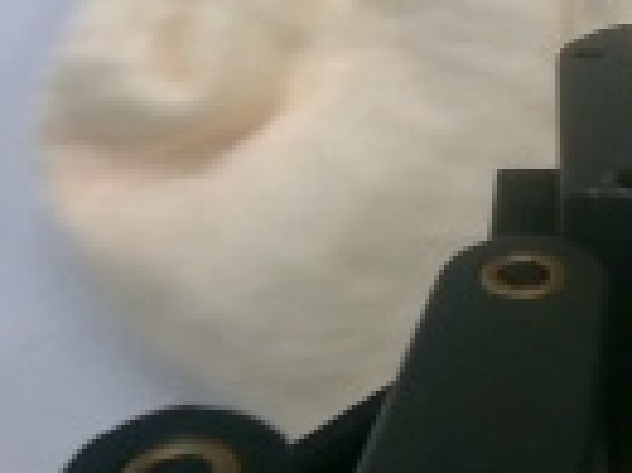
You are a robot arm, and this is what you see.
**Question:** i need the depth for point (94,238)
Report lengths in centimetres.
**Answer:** 16.0 cm.

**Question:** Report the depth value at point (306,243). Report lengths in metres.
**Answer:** 0.144 m.

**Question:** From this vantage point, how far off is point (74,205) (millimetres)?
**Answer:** 163 mm.

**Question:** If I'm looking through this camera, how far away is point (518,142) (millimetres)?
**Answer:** 140 mm.

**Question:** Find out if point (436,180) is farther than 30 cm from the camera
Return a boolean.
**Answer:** False

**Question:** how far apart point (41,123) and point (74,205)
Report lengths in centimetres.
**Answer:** 1.6 cm.

